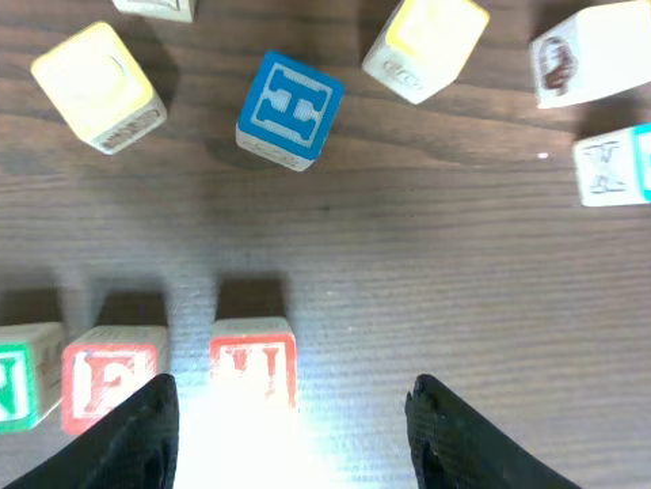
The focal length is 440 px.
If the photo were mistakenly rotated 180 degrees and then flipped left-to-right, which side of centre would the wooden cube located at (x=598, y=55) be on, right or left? Right.
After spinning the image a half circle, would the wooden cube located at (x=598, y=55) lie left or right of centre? Left.
